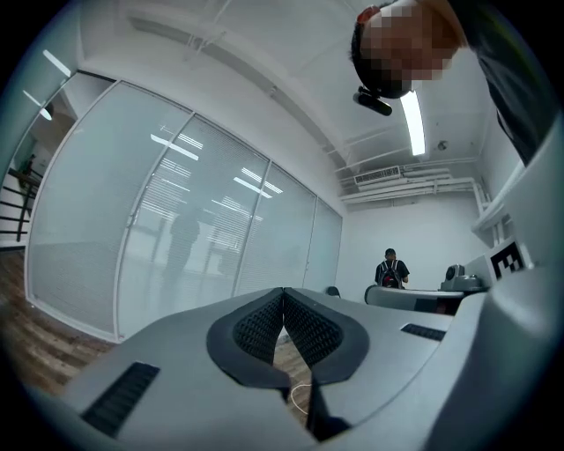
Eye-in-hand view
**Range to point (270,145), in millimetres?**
Approx. 1632 mm

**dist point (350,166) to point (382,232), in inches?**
Approx. 60.1 in

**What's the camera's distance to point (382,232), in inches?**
Approx. 93.1 in

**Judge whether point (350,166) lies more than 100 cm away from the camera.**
Yes

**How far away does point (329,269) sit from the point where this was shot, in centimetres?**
Approx. 241.5 cm

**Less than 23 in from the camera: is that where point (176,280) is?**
No

